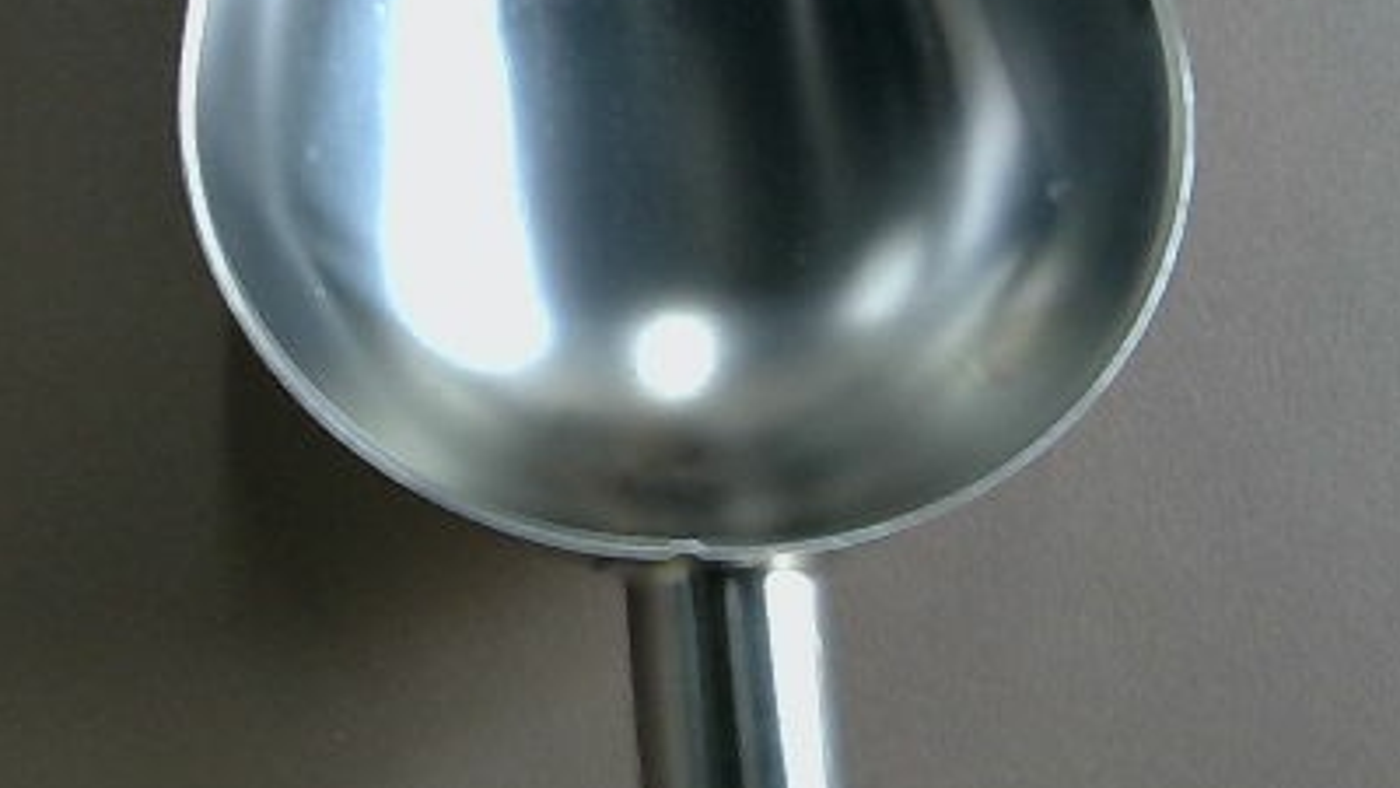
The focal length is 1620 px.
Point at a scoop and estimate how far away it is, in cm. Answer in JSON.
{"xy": [691, 103], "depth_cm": 18.2}
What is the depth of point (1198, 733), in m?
0.187
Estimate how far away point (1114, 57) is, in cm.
16.2
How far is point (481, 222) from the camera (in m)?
0.174
